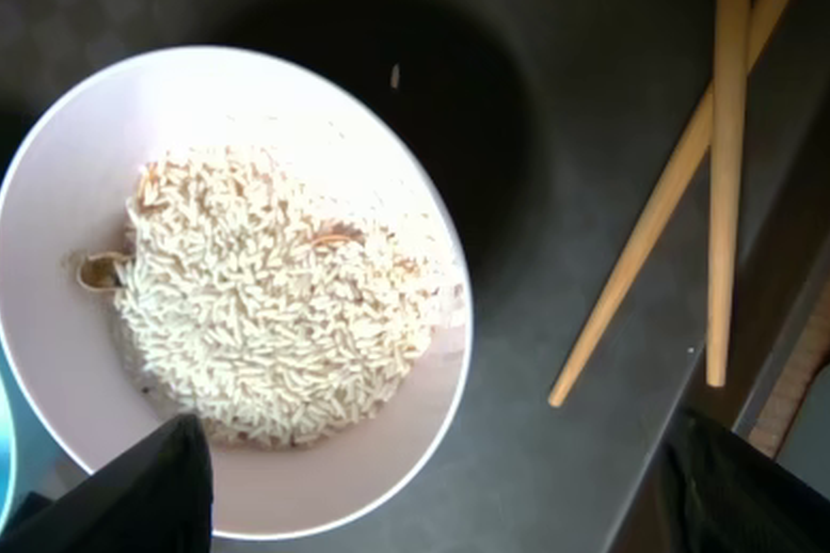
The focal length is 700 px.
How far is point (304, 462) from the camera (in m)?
0.19
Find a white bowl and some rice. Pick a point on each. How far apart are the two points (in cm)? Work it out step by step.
White bowl: pixel (205, 95), depth ~ 17.7 cm
Rice: pixel (276, 299), depth ~ 19.2 cm
Gap in the image plane ~ 5.6 cm
Depth gap = 19.2 - 17.7 = 1.5 cm
Straight-line distance = sqrt(gap in the image plane**2 + depth gap**2) = sqrt(5.6**2 + 1.5**2) = 5.8 cm
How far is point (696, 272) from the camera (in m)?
0.18
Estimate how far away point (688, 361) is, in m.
0.19
